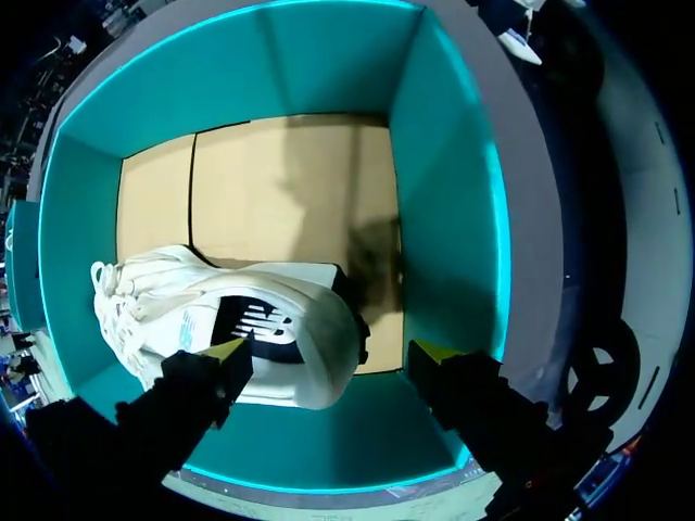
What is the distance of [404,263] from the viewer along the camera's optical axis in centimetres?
21.0

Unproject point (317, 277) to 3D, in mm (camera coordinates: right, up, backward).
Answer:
(-19, -15, -194)

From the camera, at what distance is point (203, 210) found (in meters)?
0.202

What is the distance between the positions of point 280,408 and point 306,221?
0.167 meters

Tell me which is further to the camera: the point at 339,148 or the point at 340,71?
the point at 339,148

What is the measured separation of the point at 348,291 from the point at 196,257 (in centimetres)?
15.0

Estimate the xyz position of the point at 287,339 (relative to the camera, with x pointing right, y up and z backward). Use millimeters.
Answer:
(-42, -62, -171)

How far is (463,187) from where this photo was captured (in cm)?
10.2

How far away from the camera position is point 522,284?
0.225 metres

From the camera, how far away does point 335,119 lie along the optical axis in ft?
0.669

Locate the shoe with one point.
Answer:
[282,325]

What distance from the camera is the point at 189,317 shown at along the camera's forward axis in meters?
0.118

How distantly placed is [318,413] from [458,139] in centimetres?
21.0

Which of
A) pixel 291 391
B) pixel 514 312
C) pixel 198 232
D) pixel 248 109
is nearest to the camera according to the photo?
pixel 291 391

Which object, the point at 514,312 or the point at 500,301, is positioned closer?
the point at 500,301

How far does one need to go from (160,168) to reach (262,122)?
0.452 ft

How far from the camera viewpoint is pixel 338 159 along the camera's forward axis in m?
0.207

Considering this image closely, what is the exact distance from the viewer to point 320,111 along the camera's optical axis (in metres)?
0.198
